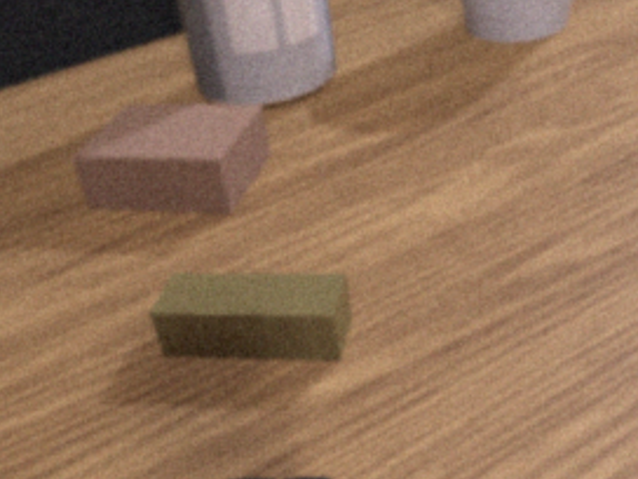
the box located at column 174, row 158 to the block located at column 254, row 315 dist: 105 millimetres
nearest pick (the block located at column 254, row 315, the surface at column 83, row 235): the block located at column 254, row 315
larger camera distance the surface at column 228, row 71 or the box located at column 174, row 158: the surface at column 228, row 71
lens-to-surface at column 585, row 257 distance: 287 millimetres
the surface at column 622, row 210 z distance from camera: 308 millimetres
depth at the surface at column 341, row 381: 250 millimetres
